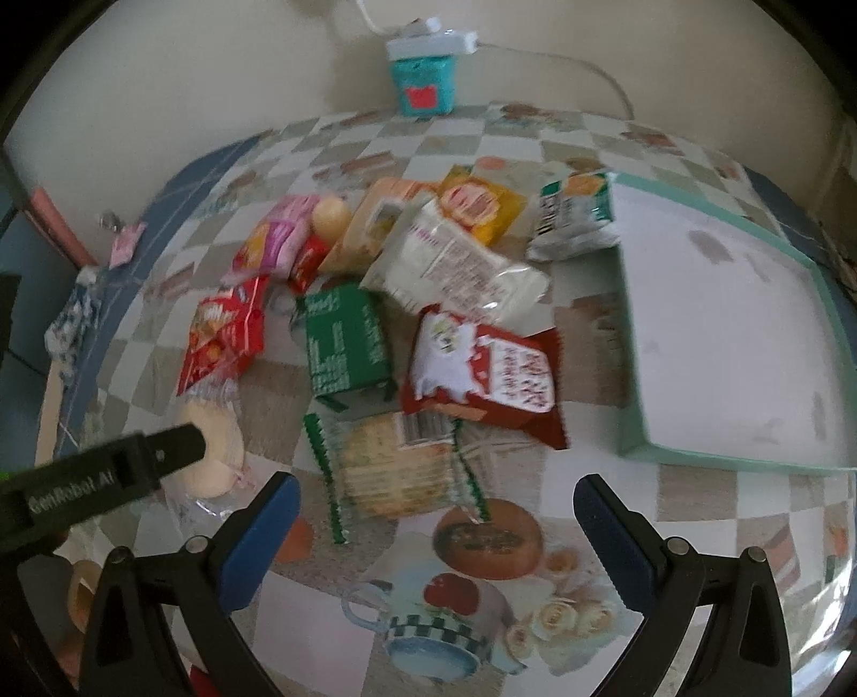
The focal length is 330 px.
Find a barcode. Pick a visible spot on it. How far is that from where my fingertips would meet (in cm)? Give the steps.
Where the fingertips would meet: at (437, 469), depth ≈ 12.9 cm
Barcode: at (423, 427), depth ≈ 14.9 cm
Forward = object depth − fingertip depth = 14.9 − 12.9 = 2.0 cm
Right of the fingertips ≈ -0.6 cm
Down from the fingertips ≈ -1.4 cm
Straight-line distance = √(forward² + right² + down²) = √(2.0² + (-0.6)² + (-1.4)²) = 2.5 cm
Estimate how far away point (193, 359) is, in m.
0.183
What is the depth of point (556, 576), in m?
0.129
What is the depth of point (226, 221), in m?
0.292
